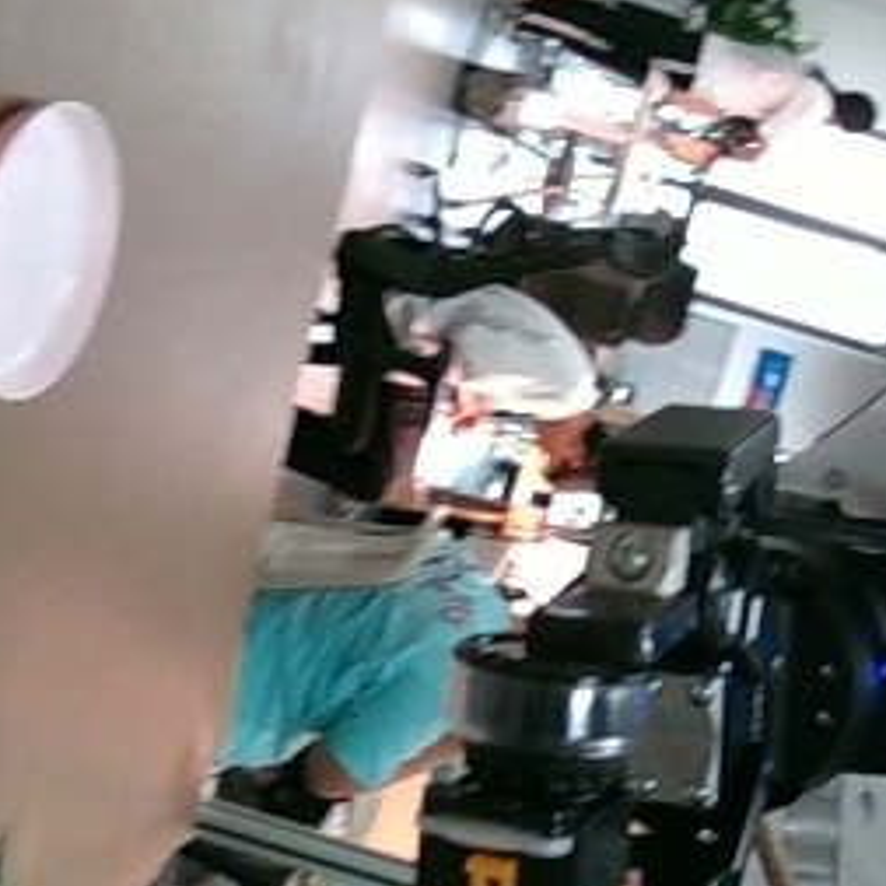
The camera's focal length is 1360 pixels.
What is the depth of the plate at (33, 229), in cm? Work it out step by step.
Physical size: about 17.5 cm
Opposite edges: (5, 398), (55, 101)
Size in the image = sqrt((55 - 5)^2 + (398 - 101)^2) = 301 px
Depth = focal length * physical size / size in the image = 1360 * 17.5 / 301 = 79.1 cm
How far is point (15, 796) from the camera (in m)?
1.045
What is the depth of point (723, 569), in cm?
32.5
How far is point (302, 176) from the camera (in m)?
1.313
